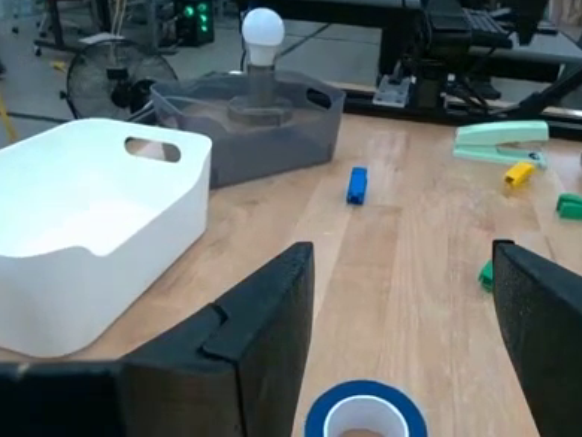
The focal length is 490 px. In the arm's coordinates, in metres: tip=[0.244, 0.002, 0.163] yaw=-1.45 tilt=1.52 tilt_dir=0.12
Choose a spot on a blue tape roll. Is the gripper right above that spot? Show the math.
Blue tape roll: pixel (360, 412)
Spot straight below the gripper: below the image
Error right in the image: about 0.004 m
Error up in the image: about 0.090 m
Image right, in the arm's axes = (cos(yaw), sin(yaw)) = (cos(-1.45), sin(-1.45)) = (0.121, -0.993)
Image up, in the arm's axes = (-sin(yaw), cos(yaw)) = (0.993, 0.121)
Move = error right * image right + error up * image up = 0.004 * (0.121, -0.993) + 0.090 * (0.993, 0.121) = (0.090, 0.007) m
Goal = tip + move = (0.244, 0.002) + (0.090, 0.007) = (0.334, 0.009) m
Distance to move = sqrt(0.090^2 + 0.007^2) = 0.090 m
Lined up (within 0.02 m)? 0.090 >= 0.02, so no
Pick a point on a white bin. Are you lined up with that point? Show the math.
White bin: pixel (54, 228)
Spot straight below the gripper: below the image
Error right in the image: about -0.255 m
Error up in the image: about 0.261 m
Image right, in the arm's axes = (cos(yaw), sin(yaw)) = (cos(-1.45), sin(-1.45)) = (0.121, -0.993)
Image up, in the arm's axes = (-sin(yaw), cos(yaw)) = (0.993, 0.121)
Move = error right * image right + error up * image up = -0.255 * (0.121, -0.993) + 0.261 * (0.993, 0.121) = (0.228, 0.285) m
Goal = tip + move = (0.244, 0.002) + (0.228, 0.285) = (0.472, 0.287) m
Distance to move = sqrt(0.228^2 + 0.285^2) = 0.365 m
Lined up (within 0.02 m)? 0.365 >= 0.02, so no
